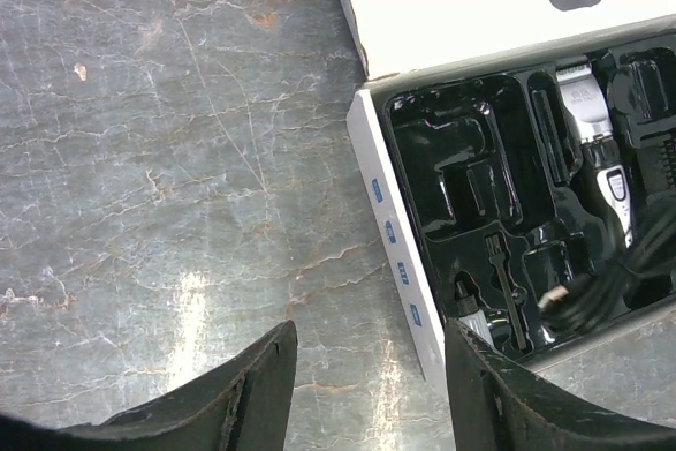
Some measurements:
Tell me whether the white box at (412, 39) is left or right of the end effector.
right
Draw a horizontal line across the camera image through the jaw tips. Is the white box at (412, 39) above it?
yes
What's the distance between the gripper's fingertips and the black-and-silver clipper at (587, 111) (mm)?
approx. 275 mm
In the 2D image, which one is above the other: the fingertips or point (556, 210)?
point (556, 210)
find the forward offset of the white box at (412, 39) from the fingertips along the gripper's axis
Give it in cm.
approx. 20.7 cm
